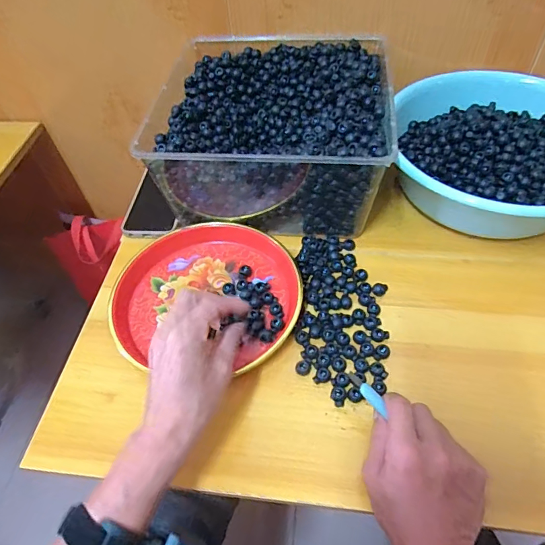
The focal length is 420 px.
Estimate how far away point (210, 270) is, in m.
0.485
